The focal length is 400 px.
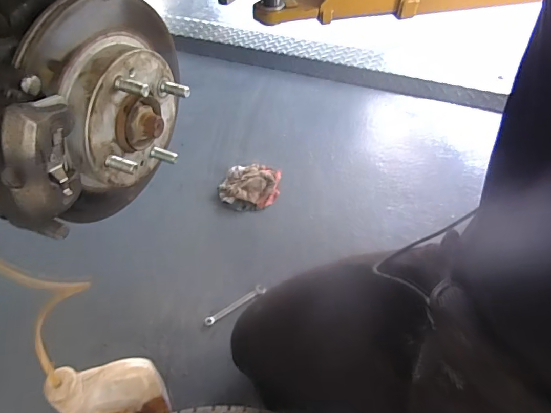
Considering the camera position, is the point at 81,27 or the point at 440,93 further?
the point at 440,93

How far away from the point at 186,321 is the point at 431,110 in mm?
972

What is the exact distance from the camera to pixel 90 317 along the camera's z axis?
0.779 meters

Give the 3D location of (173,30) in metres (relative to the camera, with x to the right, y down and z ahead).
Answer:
(-0.411, -0.711, 1.576)

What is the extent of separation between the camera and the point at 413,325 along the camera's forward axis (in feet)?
1.518

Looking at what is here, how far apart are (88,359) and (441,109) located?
1173mm

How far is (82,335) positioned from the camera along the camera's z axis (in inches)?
29.61

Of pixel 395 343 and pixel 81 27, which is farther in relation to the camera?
pixel 395 343

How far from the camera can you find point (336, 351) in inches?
20.34

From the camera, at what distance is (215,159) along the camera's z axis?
112.8 cm

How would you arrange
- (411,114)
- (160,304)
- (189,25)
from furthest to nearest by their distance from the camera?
1. (189,25)
2. (411,114)
3. (160,304)

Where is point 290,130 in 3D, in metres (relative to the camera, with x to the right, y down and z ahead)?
(0.043, -0.234, 1.232)

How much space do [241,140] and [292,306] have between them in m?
0.714

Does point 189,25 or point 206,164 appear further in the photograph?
point 189,25

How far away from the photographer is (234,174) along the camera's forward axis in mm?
1057

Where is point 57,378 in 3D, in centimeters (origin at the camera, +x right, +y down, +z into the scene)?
(-28.0, 22.0, 51.1)

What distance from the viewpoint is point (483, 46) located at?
51.83 inches

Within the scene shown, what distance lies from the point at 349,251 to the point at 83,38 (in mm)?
713

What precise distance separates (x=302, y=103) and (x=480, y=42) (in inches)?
23.48

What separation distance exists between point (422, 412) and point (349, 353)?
122mm

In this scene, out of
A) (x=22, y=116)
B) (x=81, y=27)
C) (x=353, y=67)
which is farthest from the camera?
(x=353, y=67)

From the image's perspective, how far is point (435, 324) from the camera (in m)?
0.394

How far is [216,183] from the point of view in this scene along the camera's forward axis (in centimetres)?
105.9
